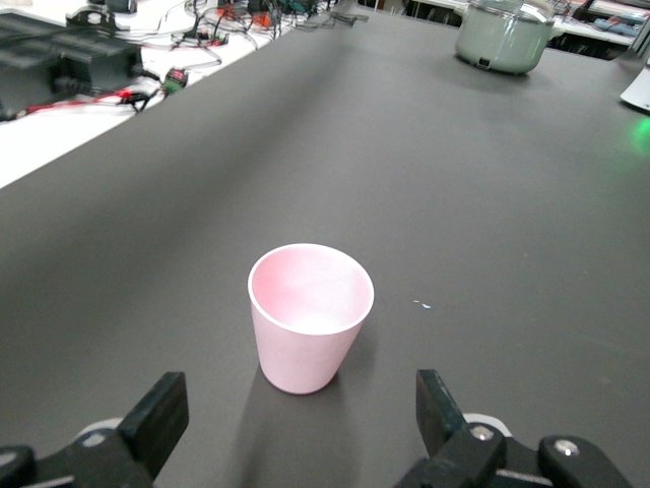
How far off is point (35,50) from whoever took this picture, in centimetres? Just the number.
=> 54.8
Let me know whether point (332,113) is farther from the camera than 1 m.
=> no
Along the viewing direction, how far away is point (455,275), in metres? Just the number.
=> 0.396
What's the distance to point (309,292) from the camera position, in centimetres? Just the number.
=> 29.0
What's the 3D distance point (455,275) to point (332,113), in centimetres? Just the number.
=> 40.1
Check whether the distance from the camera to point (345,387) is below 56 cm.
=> yes
